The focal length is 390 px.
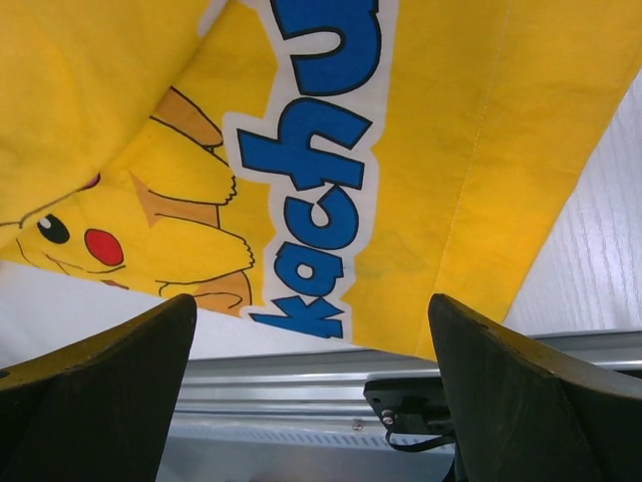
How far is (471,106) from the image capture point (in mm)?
164

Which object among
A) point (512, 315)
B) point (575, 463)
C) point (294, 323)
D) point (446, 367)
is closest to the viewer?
point (575, 463)

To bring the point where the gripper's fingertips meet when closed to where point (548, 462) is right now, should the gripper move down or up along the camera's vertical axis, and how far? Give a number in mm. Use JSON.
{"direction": "down", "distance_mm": 21}

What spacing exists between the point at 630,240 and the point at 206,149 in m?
0.218

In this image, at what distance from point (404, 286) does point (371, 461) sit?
267 millimetres

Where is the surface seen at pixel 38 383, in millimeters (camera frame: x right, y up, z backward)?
(-49, -24, -67)

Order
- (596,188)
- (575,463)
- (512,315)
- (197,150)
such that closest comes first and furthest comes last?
(575,463)
(596,188)
(197,150)
(512,315)

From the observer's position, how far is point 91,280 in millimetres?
333

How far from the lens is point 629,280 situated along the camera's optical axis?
0.200 metres

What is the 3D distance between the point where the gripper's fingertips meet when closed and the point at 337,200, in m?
0.079

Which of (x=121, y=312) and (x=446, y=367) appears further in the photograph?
(x=121, y=312)

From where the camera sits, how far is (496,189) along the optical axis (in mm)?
186

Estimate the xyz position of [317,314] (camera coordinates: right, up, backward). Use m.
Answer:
(-0.002, -0.051, -0.284)

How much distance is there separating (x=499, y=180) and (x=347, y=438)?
0.311m

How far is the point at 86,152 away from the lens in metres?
0.217

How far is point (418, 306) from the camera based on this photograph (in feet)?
0.826

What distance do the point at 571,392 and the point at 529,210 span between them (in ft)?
0.462

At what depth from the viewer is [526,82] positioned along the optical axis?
15.3 centimetres

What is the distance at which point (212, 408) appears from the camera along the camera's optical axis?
17.34 inches

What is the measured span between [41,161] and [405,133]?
0.209 metres

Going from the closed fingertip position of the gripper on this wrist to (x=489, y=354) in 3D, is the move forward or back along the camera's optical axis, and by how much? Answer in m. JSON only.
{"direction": "back", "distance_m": 0.050}

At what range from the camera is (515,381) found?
3.36 inches

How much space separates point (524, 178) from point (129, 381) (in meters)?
0.175

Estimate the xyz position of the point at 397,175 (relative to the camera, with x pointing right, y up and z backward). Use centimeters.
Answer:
(3.8, 3.4, -19.4)

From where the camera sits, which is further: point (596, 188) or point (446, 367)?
point (596, 188)

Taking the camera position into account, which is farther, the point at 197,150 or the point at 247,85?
the point at 197,150

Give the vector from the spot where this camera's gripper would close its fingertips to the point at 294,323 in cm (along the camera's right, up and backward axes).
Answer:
(-1.6, -4.0, -14.9)
